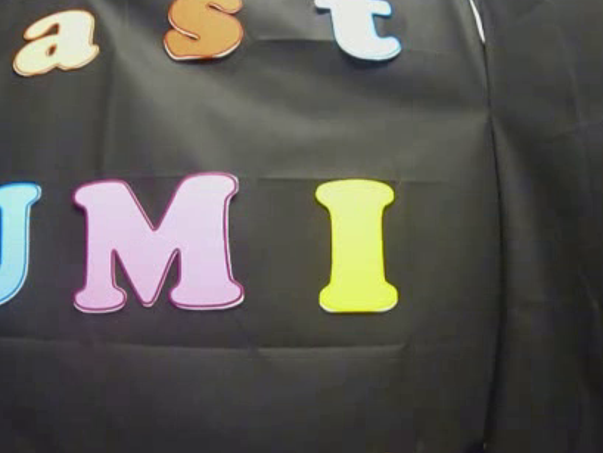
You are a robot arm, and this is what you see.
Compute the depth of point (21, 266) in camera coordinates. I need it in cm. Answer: About 93.6 centimeters.
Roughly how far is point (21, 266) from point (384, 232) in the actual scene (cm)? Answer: About 79.1 centimeters.
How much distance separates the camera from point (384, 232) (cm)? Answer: About 98.4 centimeters from the camera.
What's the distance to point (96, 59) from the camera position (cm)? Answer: 109.2 centimeters, roughly.
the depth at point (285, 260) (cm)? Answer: I'd say 96.1 centimeters.
